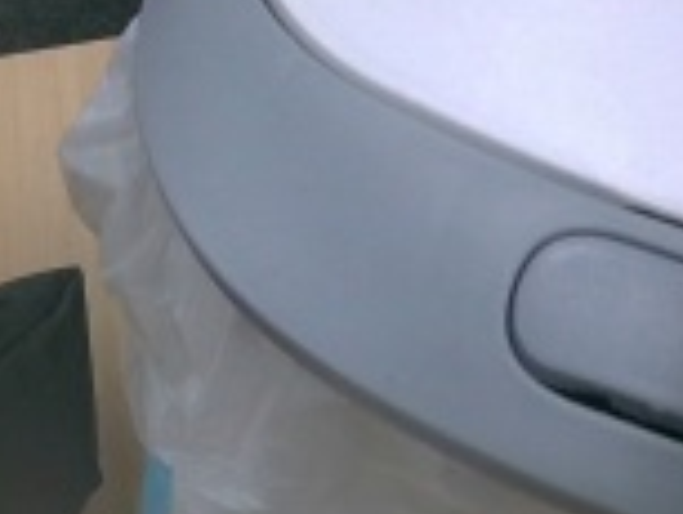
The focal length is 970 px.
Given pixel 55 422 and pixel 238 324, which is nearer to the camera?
pixel 55 422

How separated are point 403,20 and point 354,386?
0.177ft

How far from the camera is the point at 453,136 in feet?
0.421

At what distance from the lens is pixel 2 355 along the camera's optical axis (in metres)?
0.081

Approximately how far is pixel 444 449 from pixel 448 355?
0.038ft

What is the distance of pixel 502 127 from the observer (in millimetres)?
129

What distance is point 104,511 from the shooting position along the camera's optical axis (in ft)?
1.169

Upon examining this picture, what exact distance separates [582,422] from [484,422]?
0.037 feet

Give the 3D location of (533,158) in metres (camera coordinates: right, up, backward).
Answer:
(0.025, 0.013, -0.127)

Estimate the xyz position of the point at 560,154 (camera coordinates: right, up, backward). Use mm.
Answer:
(29, 13, -127)

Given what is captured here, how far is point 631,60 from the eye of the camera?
0.134m

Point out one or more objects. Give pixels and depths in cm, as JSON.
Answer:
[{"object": "grey push button", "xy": [662, 341], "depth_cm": 11.4}]

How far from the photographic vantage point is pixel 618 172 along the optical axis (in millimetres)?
126

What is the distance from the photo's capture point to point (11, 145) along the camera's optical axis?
17.50 inches

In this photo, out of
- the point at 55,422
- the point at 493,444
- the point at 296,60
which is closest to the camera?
the point at 55,422

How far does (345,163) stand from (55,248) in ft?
1.026

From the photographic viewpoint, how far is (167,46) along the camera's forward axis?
14.4cm

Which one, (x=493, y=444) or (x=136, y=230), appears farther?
(x=136, y=230)
